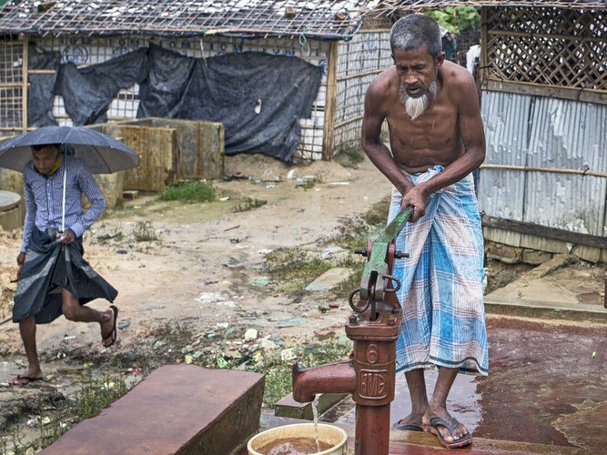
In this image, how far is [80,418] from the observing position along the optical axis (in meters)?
5.81

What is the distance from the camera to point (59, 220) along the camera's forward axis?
6.52 m

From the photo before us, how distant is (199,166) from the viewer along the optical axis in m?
15.5

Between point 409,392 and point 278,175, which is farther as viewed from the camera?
point 278,175

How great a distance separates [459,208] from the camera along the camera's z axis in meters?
4.17

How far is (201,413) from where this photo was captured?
3.65 meters

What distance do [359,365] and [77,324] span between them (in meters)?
5.59

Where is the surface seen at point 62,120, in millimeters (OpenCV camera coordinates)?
(-4123, -1835, 17551)

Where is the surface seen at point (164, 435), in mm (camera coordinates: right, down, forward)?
(-470, 705, 3442)

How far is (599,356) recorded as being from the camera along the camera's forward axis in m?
5.52

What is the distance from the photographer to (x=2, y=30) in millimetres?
16860

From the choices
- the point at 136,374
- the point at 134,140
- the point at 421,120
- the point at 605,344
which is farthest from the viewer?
the point at 134,140

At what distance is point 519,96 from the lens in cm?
885

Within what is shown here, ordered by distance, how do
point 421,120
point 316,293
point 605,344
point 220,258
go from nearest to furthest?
point 421,120, point 605,344, point 316,293, point 220,258

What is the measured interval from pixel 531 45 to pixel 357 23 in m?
6.70

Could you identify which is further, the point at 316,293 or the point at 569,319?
the point at 316,293

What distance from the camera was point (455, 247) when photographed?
413cm

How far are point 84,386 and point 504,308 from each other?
2.80 meters

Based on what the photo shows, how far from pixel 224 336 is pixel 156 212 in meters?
5.87

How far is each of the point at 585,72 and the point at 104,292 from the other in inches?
176

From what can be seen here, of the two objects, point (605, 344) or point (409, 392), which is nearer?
point (409, 392)

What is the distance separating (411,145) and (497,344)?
6.38ft

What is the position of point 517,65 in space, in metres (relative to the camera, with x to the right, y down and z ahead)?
(1.91, -1.44, 8.83)
